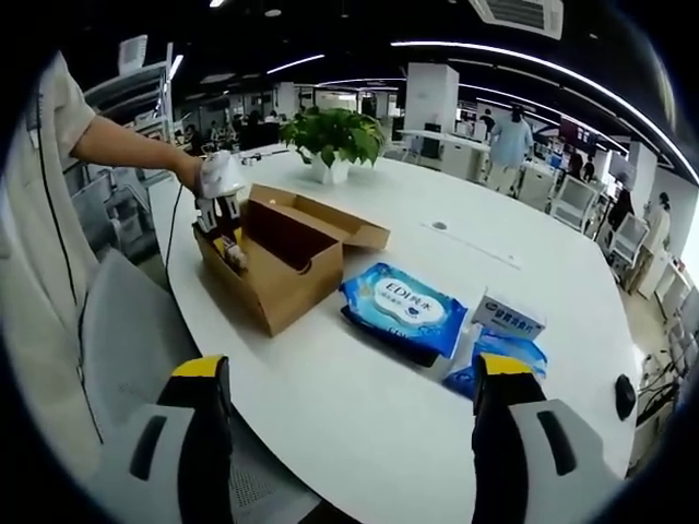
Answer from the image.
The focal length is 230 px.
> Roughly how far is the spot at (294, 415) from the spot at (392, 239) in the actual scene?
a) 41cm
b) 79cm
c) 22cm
a)
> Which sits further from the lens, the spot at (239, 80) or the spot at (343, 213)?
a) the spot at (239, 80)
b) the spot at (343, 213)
a)
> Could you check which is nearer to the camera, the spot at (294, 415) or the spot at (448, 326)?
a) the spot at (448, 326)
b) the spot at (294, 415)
b)
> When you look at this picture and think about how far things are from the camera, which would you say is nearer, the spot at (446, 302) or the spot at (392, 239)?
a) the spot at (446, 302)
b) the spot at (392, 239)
a)
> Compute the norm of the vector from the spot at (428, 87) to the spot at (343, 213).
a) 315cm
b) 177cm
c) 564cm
c)
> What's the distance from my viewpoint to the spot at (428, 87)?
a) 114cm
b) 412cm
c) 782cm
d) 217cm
b)
